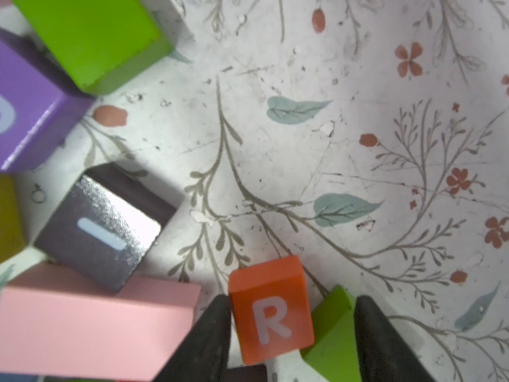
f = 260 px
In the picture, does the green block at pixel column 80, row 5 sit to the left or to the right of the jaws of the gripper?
left

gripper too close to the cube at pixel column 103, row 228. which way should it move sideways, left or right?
right

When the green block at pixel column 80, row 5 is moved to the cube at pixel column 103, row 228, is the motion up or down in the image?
down

